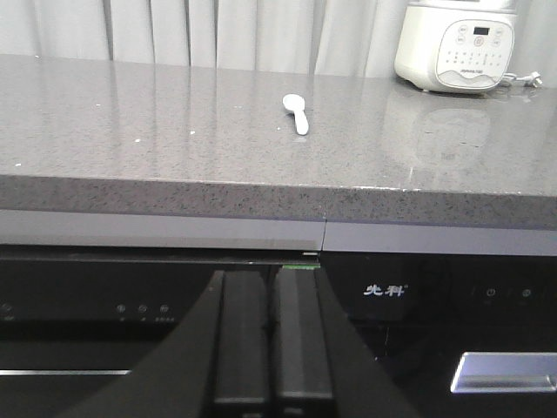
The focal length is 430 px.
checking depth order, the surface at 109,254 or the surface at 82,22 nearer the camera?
the surface at 109,254
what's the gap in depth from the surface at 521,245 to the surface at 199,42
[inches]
~18.9 inches
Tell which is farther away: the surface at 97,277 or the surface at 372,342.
the surface at 372,342
